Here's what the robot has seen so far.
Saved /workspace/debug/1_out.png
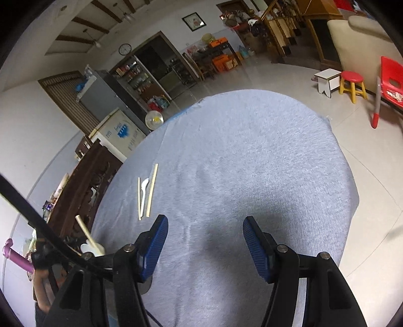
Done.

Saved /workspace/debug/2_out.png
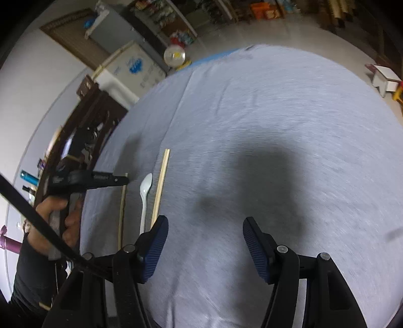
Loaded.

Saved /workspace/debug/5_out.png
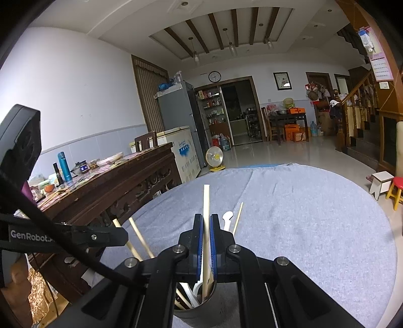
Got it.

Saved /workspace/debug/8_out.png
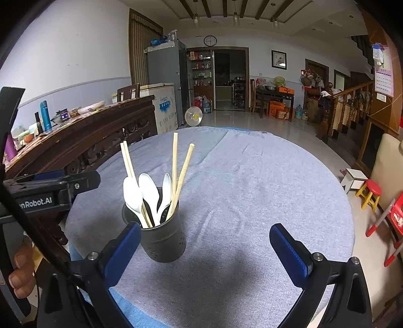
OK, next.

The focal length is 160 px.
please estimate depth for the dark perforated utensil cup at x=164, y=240 8 in
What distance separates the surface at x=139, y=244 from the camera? 10 in
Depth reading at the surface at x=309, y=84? 126 in
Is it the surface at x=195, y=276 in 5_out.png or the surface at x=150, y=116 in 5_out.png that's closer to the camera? the surface at x=195, y=276 in 5_out.png
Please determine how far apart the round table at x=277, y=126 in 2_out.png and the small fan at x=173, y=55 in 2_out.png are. 92 in
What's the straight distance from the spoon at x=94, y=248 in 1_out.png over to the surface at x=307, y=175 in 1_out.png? 14 in
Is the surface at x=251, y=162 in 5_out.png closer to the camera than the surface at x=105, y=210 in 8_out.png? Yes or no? no
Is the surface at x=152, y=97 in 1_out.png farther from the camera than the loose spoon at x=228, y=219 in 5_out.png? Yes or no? yes
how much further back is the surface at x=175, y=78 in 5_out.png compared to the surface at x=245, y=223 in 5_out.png 85 in
